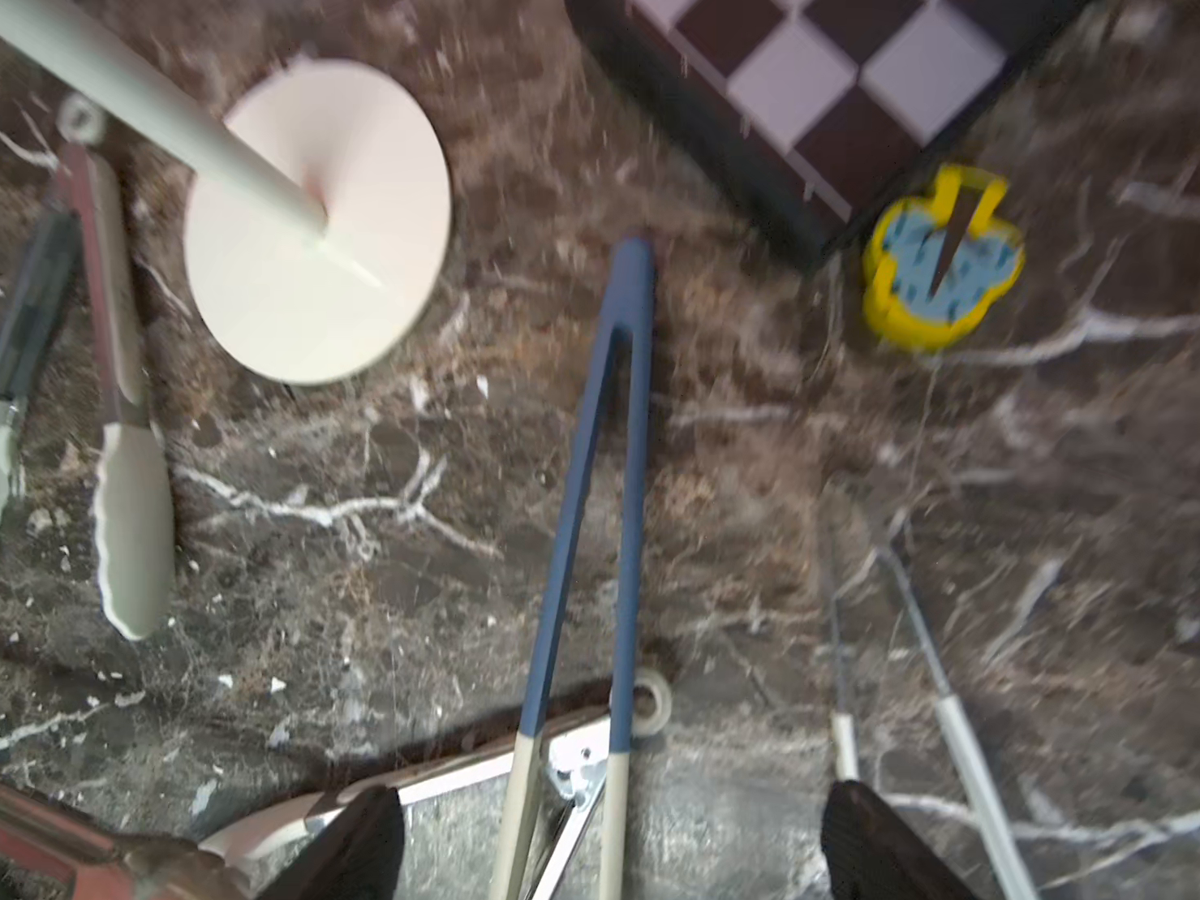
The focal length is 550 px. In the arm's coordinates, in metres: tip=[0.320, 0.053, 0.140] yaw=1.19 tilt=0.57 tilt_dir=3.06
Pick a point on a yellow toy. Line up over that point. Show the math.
Yellow toy: pixel (939, 272)
Going straight down, the gripper lands at: (668, 659)
Gap right in the picture ≈ 0.098 m
Gap up in the picture ≈ 0.134 m
Picture right, in the arm's axes = (cos(yaw), sin(yaw)) = (cos(1.19), sin(1.19)) = (0.372, 0.928)
Picture up, in the arm's axes = (-sin(yaw), cos(yaw)) = (-0.928, 0.372)
Move = gap right · picture right + gap up · picture up = 0.098 · (0.372, 0.928) + 0.134 · (-0.928, 0.372) = (-0.088, 0.141) m
Target = tip + move = (0.320, 0.053) + (-0.088, 0.141) = (0.232, 0.194) m
Length of the move = √((-0.088)² + 0.141²) = 0.166 m
Lined up already (within 0.02 m)? 0.166 ≥ 0.02, so no
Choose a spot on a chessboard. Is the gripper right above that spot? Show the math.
Chessboard: pixel (810, 96)
Going straight down, the gripper lands at: (668, 659)
Gap right in the picture ≈ 0.053 m
Gap up in the picture ≈ 0.190 m
Picture right, in the arm's axes = (cos(yaw), sin(yaw)) = (cos(1.19), sin(1.19)) = (0.372, 0.928)
Picture up, in the arm's axes = (-sin(yaw), cos(yaw)) = (-0.928, 0.372)
Move = gap right · picture right + gap up · picture up = 0.053 · (0.372, 0.928) + 0.190 · (-0.928, 0.372) = (-0.157, 0.120) m
Target = tip + move = (0.320, 0.053) + (-0.157, 0.120) = (0.163, 0.173) m
Length of the move = √((-0.157)² + 0.120²) = 0.198 m
Lined up (within 0.02 m)? 0.198 ≥ 0.02, so no
